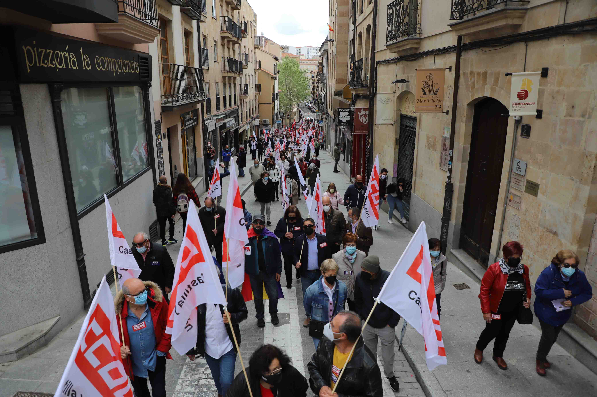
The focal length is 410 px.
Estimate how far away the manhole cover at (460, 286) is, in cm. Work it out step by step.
Endpoints: (452, 284), (470, 287)
Actual span ≈ 34.6 cm
Span in the image = sqrt((470 - 452)^2 + (287 - 284)^2) = 18 px
Distance = focal length * actual span / span in the image = 410 * 34.6 / 18 = 788.1 cm
